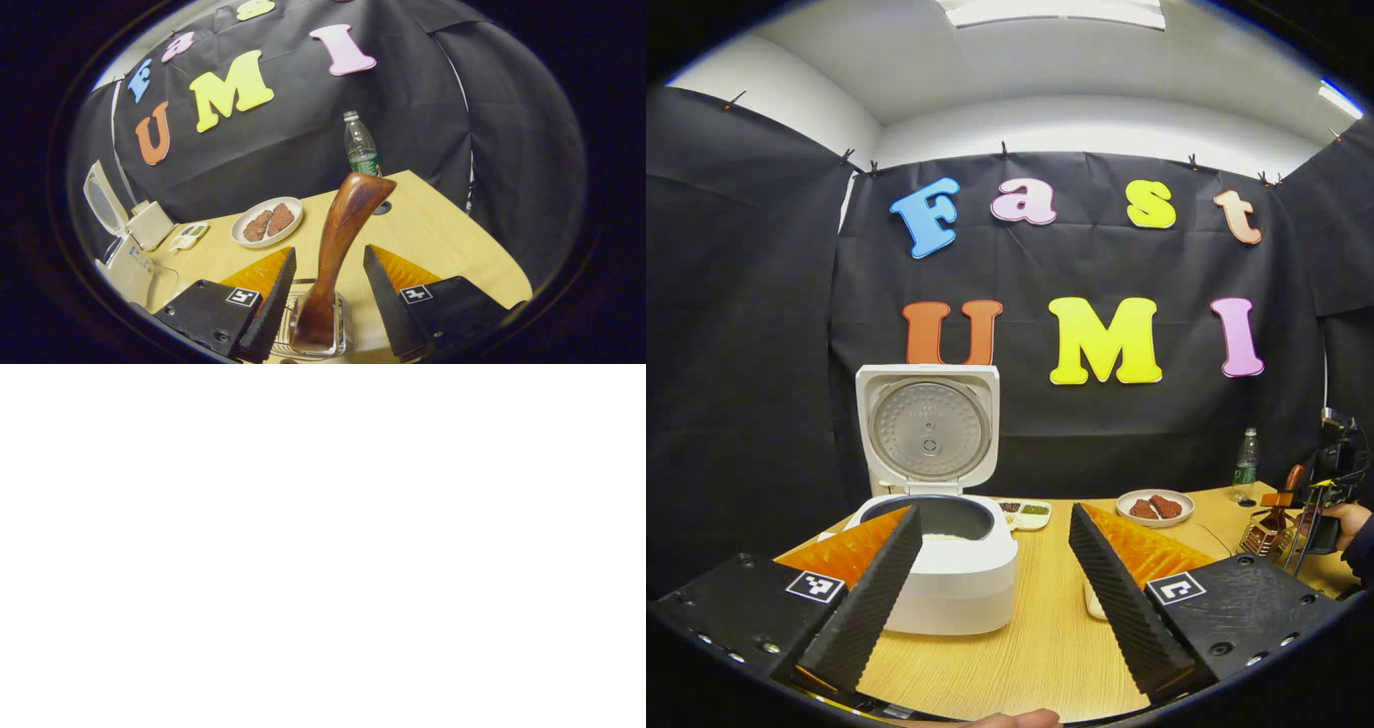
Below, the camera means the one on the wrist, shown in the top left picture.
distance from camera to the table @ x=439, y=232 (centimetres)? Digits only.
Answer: 24.4
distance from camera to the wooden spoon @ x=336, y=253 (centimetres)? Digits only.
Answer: 9.9
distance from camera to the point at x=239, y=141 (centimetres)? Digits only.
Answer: 58.0
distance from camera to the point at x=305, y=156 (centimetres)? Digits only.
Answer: 60.5
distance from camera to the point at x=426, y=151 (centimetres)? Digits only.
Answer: 58.8
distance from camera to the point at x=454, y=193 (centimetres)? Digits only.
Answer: 65.5
